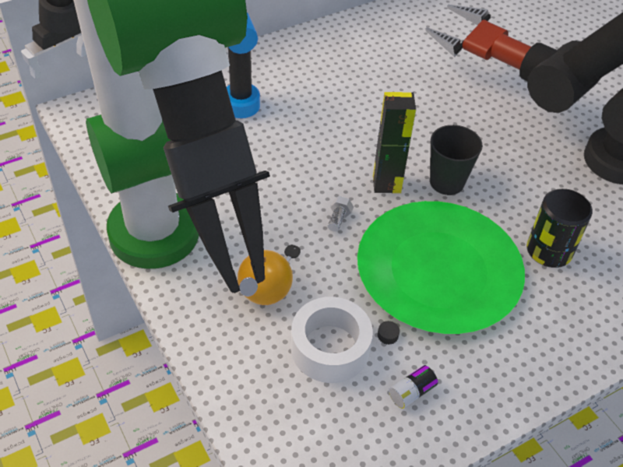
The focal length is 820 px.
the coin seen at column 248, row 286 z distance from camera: 2.7 ft
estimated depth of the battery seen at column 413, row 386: 3.6 ft
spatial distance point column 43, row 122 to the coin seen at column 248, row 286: 2.6 ft
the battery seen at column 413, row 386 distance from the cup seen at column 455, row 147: 1.5 ft
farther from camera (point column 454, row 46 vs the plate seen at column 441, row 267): Point column 454, row 46
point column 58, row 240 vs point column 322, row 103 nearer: Point column 322, row 103
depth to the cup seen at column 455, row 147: 4.5 ft
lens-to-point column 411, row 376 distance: 3.7 ft
